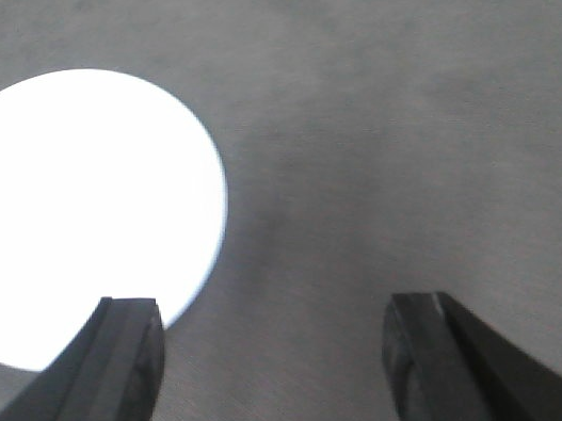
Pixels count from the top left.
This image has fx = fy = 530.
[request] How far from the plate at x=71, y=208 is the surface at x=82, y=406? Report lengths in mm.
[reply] Around 262 mm.
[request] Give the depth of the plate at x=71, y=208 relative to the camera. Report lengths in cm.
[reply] 32.5 cm.
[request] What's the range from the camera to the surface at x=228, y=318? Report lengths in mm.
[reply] Close to 311 mm.
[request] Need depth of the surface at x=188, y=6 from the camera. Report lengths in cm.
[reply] 37.7 cm or so.
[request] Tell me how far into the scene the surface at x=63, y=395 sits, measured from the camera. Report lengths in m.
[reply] Maybe 0.086 m.
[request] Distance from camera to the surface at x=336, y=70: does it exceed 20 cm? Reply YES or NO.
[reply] YES
